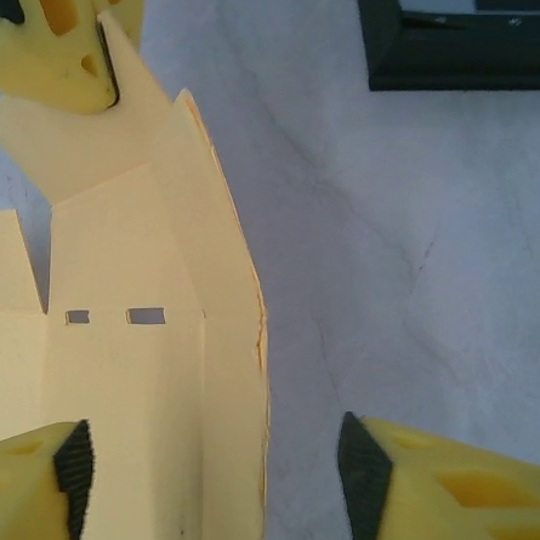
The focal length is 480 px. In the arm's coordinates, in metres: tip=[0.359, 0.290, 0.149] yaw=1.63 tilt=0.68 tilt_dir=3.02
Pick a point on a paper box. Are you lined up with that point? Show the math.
Paper box: pixel (147, 347)
Going straight down, the gripper lands at: (202, 433)
Error right in the image ≈ -0.014 m
Error up in the image ≈ 0.022 m
Image right, in the arm's axes = (cos(yaw), sin(yaw)) = (cos(1.63), sin(1.63)) = (-0.059, 0.998)
Image up, in the arm's axes = (-sin(yaw), cos(yaw)) = (-0.998, -0.059)
Move = error right × image right + error up × image up = -0.014 × (-0.059, 0.998) + 0.022 × (-0.998, -0.059) = (-0.021, -0.015) m
Target = tip + move = (0.359, 0.290) + (-0.021, -0.015) = (0.338, 0.275) m
Length of the move = √((-0.021)² + (-0.015)²) = 0.026 m
Lined up (within 0.02 m)? 0.026 ≥ 0.02, so no
